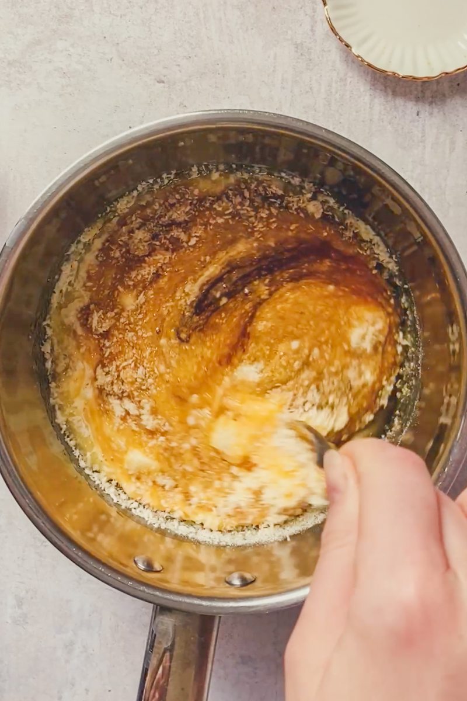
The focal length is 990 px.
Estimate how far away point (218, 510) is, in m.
0.385
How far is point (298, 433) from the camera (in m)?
0.378
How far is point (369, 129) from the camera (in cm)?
37.1
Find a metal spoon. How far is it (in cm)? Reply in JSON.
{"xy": [313, 439], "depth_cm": 37.2}
